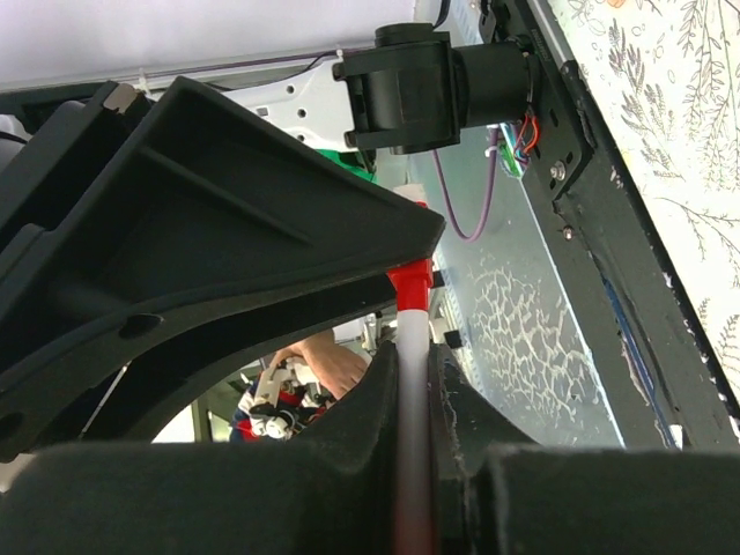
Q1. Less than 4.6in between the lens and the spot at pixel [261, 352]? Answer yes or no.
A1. No.

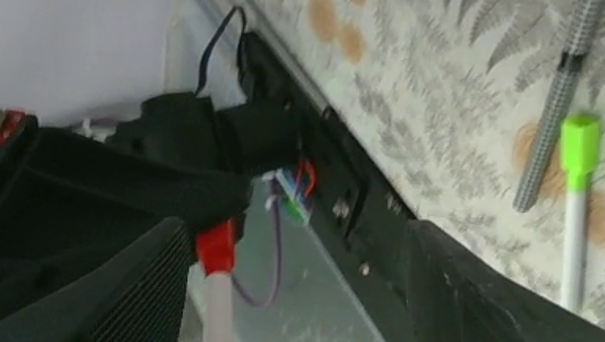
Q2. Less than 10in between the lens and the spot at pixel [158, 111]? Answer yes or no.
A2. No.

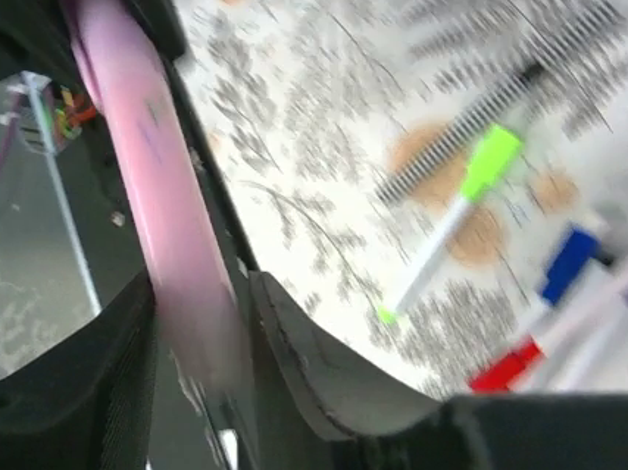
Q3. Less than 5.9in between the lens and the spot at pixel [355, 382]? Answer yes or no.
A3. Yes.

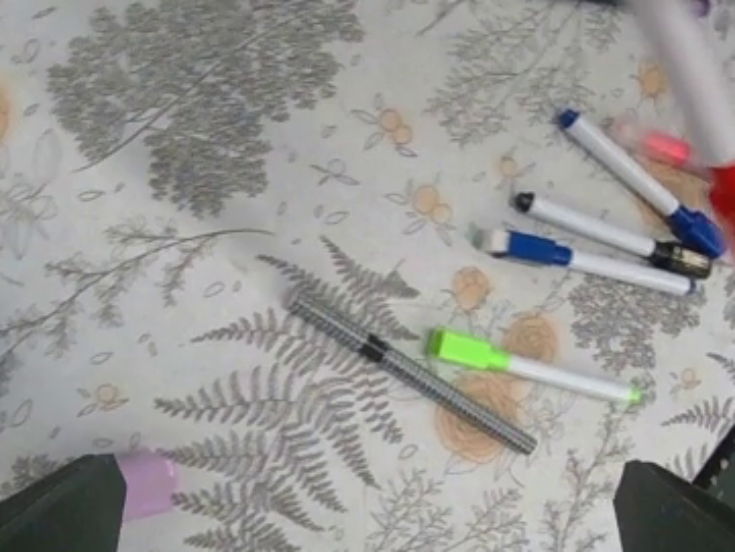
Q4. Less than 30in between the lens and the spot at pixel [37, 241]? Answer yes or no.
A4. Yes.

